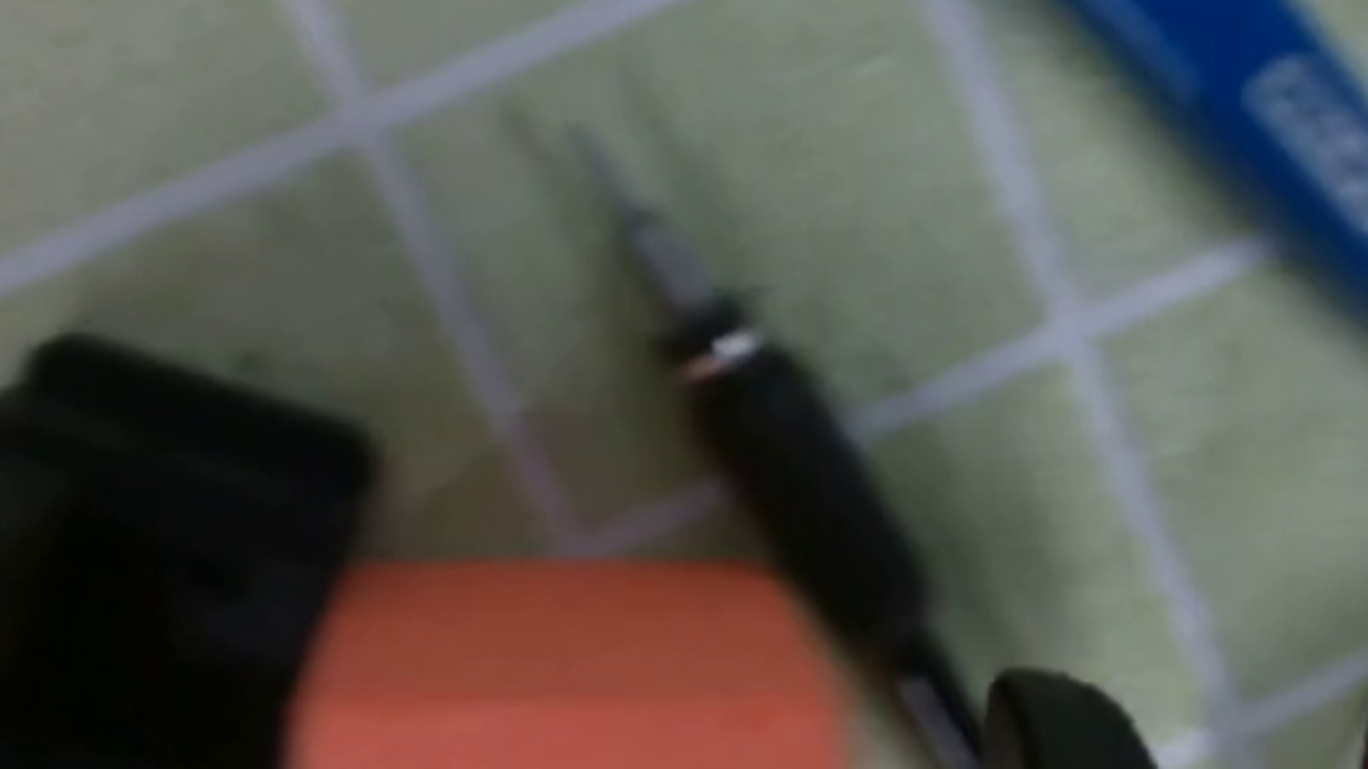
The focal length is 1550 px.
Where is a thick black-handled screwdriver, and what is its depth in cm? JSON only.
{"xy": [764, 424], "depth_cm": 12.2}
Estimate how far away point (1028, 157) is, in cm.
13.0
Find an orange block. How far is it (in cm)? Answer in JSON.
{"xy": [572, 765], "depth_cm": 9.9}
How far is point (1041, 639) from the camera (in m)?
0.138
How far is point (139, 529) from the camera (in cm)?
11.6
